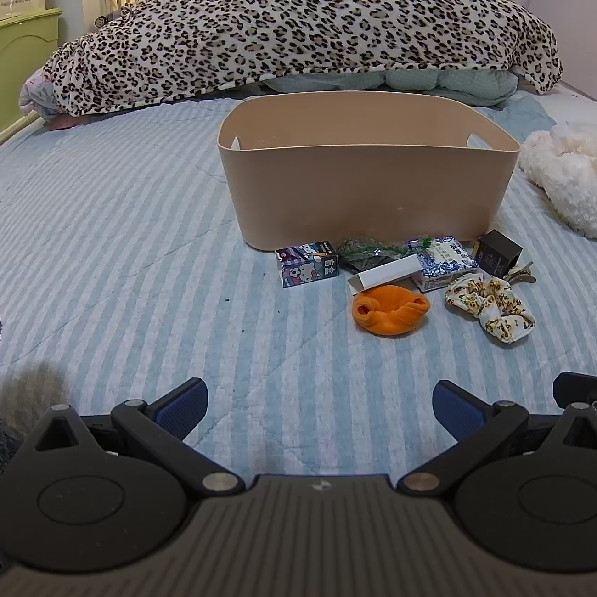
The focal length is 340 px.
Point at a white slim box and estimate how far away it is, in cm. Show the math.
Position in the image: (385, 273)
Opposite edges: (349, 287), (419, 262)
Size in pixels = √((419 − 349)² + (287 − 262)²) = 74 px
True size ≈ 6.4 cm
Depth = focal length × true size / size in pixels = 340 × 6.4 / 74 = 29.4 cm
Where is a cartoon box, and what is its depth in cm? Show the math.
Position in the image: (307, 264)
Opposite edges: (280, 269), (338, 256)
Size in pixels = √((338 − 280)² + (269 − 256)²) = 59 px
True size ≈ 5.1 cm
Depth = focal length × true size / size in pixels = 340 × 5.1 / 59 = 29.4 cm
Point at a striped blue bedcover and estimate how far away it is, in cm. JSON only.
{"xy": [105, 230], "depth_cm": 35.8}
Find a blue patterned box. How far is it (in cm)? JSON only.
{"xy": [447, 262], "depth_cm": 29.4}
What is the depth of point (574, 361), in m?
0.250
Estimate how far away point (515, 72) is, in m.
0.681
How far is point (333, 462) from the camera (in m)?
0.204
